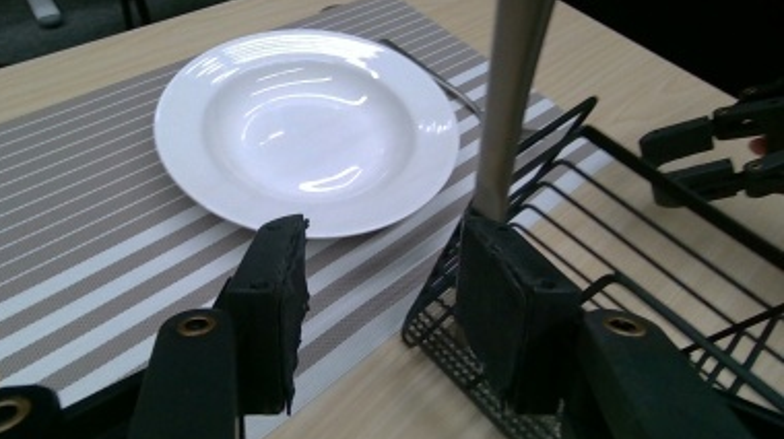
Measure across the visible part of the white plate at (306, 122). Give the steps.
Real span: about 20.5 cm
Edge pixels: (155, 132), (456, 132)
Apparent span = 456 - 155 = 301 px
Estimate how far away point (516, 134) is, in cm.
12.3
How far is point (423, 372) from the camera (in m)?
0.252
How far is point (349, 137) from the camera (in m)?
0.345
